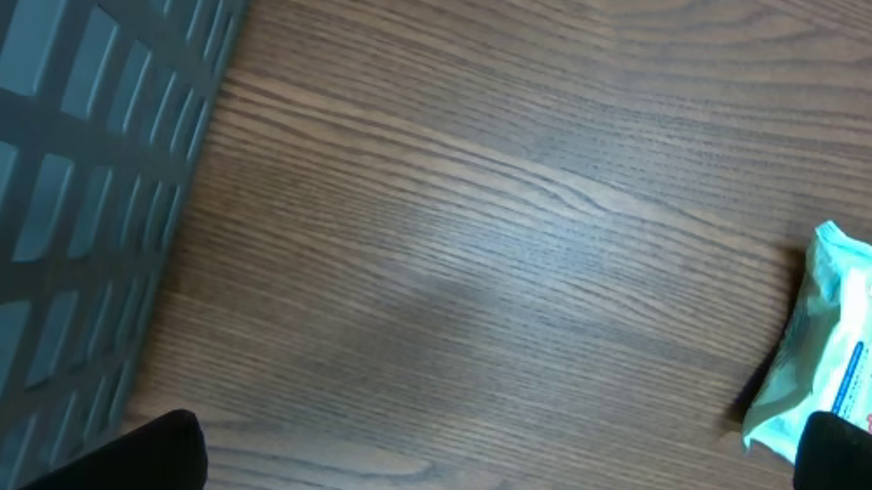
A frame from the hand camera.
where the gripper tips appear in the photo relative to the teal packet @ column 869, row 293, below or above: below
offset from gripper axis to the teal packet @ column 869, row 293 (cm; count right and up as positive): 19.0, -7.4
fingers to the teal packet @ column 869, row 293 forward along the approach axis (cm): 17.2
